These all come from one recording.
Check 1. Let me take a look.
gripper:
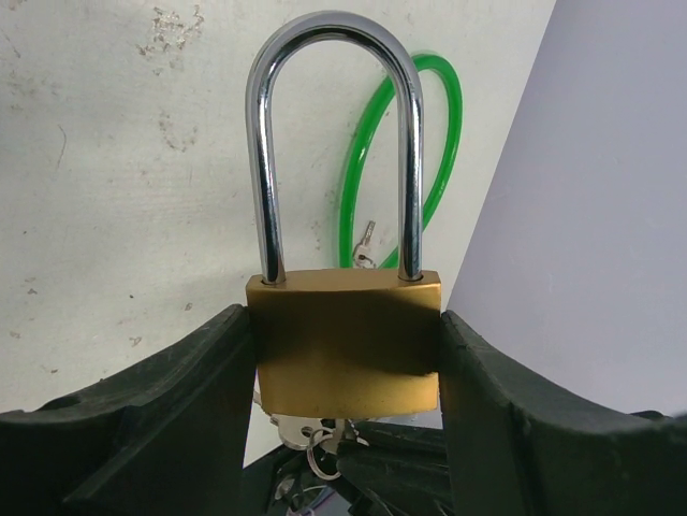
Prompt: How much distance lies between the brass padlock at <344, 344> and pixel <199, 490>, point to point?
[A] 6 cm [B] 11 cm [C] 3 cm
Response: A

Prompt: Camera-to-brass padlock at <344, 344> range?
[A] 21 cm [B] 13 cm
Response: B

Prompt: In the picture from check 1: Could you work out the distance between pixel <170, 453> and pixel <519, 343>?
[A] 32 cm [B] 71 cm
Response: B

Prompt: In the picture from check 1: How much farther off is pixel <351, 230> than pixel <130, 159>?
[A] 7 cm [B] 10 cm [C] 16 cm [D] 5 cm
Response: C

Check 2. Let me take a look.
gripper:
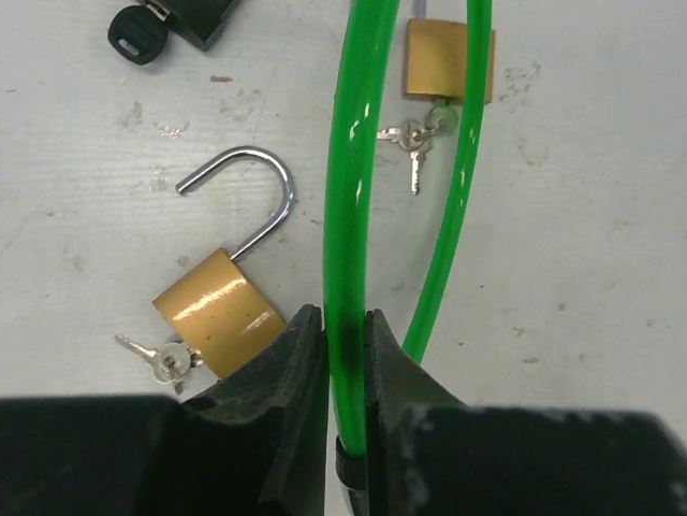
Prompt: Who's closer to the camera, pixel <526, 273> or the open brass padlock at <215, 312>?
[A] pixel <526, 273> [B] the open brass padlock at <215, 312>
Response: B

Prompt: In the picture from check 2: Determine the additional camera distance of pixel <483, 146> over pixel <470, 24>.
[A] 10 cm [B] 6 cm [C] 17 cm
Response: B

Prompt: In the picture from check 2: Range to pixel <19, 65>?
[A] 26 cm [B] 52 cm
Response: A

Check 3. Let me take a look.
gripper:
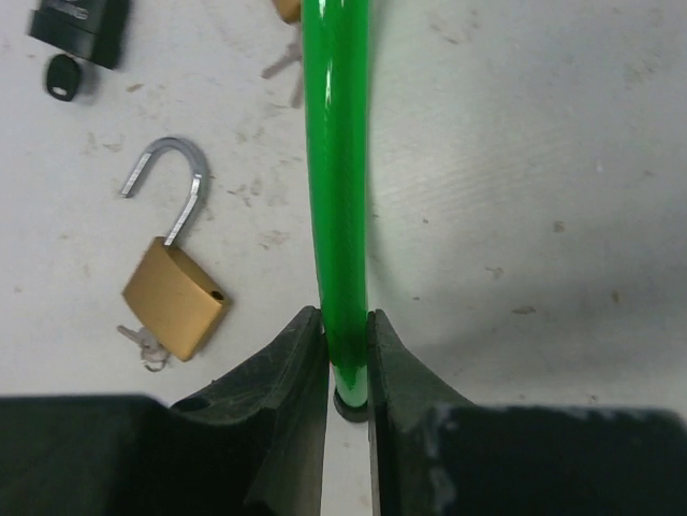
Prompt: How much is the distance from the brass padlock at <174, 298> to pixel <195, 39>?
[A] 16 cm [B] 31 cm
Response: A

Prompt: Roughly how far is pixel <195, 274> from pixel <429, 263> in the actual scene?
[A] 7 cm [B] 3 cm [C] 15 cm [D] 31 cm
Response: C

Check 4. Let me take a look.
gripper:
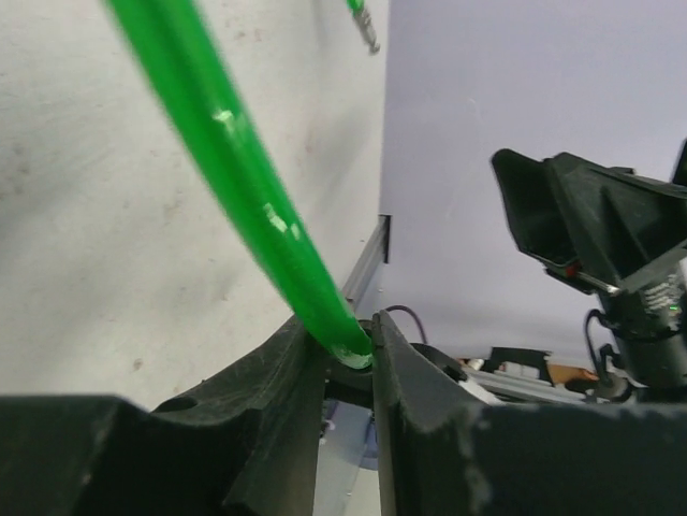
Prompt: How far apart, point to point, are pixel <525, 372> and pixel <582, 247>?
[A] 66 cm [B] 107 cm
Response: A

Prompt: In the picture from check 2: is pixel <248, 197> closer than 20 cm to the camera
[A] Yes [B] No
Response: B

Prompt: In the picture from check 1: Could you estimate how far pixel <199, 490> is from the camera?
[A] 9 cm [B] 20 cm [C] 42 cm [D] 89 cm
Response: A

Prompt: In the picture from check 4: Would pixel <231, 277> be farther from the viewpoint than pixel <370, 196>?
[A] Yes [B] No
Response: B

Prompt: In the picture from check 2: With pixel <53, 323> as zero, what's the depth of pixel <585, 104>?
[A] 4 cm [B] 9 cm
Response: A

